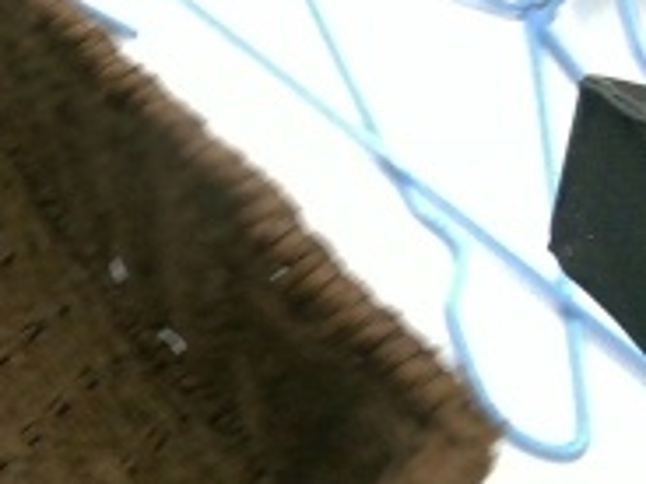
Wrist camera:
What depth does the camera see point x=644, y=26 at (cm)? 33.1
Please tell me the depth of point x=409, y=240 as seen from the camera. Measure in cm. 26.4
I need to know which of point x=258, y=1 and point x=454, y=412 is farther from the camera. point x=258, y=1
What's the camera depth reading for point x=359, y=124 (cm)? 28.5
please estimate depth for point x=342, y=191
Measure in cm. 27.0
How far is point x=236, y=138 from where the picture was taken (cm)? 27.5
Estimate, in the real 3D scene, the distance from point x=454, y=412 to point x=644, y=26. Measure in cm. 27.7
